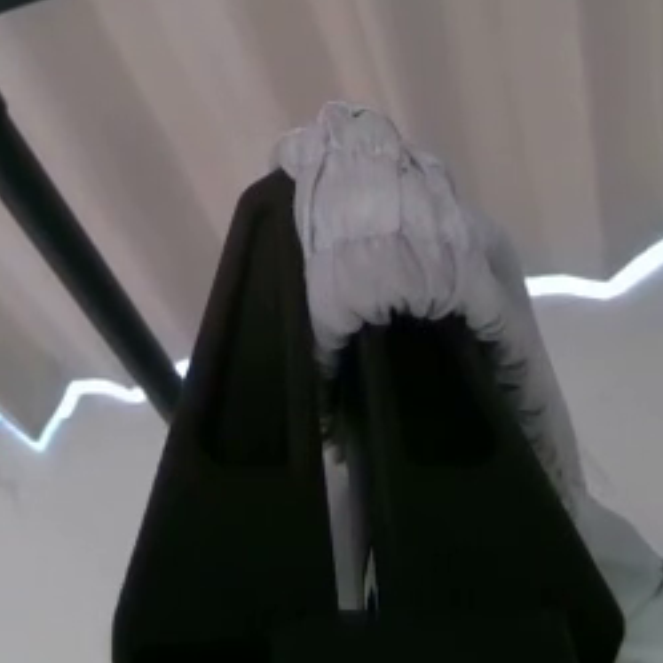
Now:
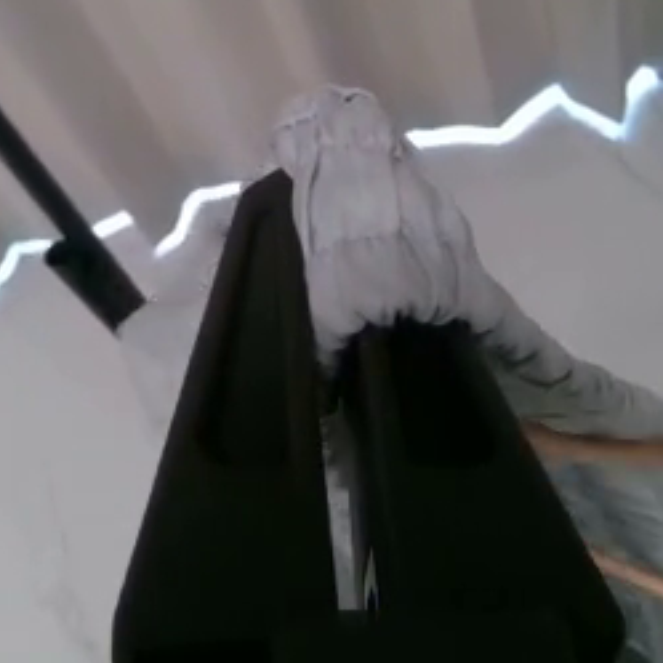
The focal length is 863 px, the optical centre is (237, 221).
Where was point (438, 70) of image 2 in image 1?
[546, 221]
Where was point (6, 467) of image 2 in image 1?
[61, 641]
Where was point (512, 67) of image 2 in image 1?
[626, 216]
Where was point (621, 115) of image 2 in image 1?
out of view
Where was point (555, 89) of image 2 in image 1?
out of view
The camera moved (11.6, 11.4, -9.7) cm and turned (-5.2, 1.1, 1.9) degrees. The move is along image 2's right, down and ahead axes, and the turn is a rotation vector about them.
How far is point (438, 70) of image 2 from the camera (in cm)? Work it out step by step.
Match in image 1: (546, 221)
Lens distortion: small
With the camera's turn undone = (546, 221) rotated by (5.2, -1.1, -1.9) degrees = (527, 133)
Disparity in x = 527 - 438 = 89 px
Pixels from centre = 527 - 237 = 290 px
Depth = (focal length * move right - pixels from centre * move ahead) / disparity = (863 * 11.6 - 290 * (-9.7)) / 89 = (10010.8 - (-2813)) / 89 = 12823.8 / 89 = 144.1 cm
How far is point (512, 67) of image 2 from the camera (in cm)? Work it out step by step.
Match in image 1: (626, 216)
Lens distortion: small
With the camera's turn undone = (626, 216) rotated by (5.2, -1.1, -1.9) degrees = (607, 125)
Disparity in x = 607 - 512 = 95 px
Pixels from centre = 607 - 237 = 370 px
Depth = (focal length * move right - pixels from centre * move ahead) / disparity = (863 * 11.6 - 370 * (-9.7)) / 95 = (10010.8 - (-3589)) / 95 = 13599.8 / 95 = 143.2 cm
